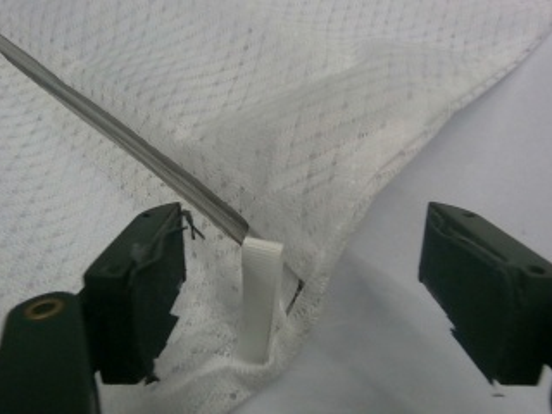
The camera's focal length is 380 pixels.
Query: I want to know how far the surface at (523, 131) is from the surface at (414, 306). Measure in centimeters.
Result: 9.2 centimeters
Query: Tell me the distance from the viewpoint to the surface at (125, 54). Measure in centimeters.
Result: 17.8 centimeters
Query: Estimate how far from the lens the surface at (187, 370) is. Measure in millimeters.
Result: 98 millimeters
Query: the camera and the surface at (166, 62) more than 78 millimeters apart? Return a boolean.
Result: true
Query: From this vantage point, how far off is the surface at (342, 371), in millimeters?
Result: 121 millimeters
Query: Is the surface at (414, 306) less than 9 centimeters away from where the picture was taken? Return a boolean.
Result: false
